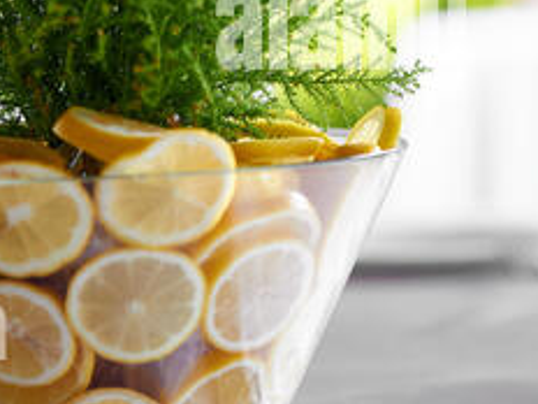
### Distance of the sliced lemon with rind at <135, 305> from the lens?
88.0 cm

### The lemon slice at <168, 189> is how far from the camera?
86.6 cm

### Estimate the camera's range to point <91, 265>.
87.5 cm

